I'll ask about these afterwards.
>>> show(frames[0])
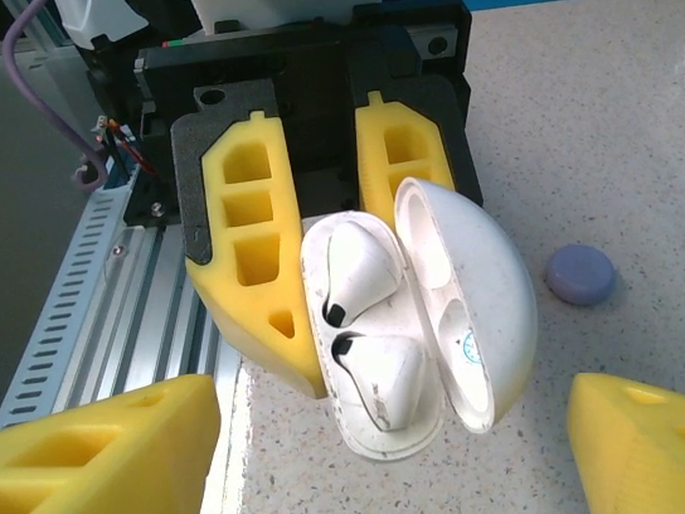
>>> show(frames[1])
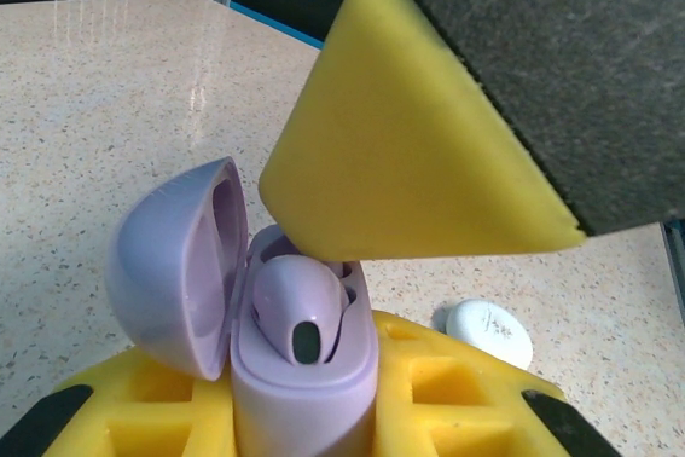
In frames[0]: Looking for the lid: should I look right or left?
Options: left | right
right
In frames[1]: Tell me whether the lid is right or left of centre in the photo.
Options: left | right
left
